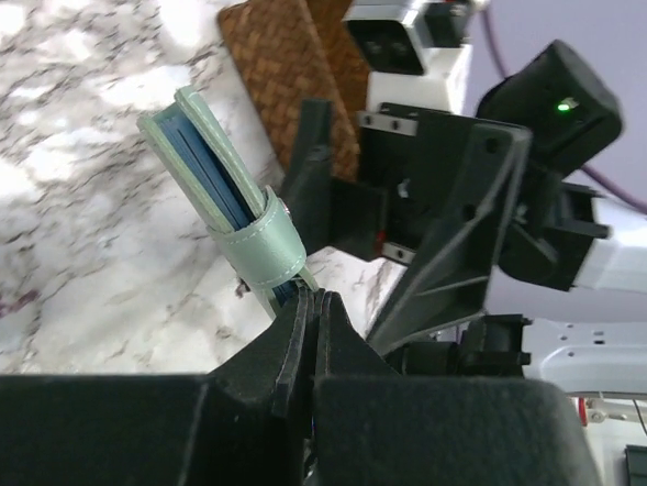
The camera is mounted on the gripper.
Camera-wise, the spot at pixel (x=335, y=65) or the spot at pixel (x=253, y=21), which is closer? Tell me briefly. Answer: Closer: the spot at pixel (x=253, y=21)
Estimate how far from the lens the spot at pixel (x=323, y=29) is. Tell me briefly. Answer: 41.0 cm or so.
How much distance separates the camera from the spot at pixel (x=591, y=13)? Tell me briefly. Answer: Its depth is about 53.1 cm.
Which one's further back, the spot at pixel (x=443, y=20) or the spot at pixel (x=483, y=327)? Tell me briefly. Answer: The farther one is the spot at pixel (x=483, y=327).
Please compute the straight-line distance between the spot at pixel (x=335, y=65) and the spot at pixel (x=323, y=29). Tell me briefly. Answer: ~3.4 cm
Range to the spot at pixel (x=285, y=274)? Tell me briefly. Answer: 13.3 cm, roughly.
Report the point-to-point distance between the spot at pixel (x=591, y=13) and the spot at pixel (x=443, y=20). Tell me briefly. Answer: Close to 46.0 cm.
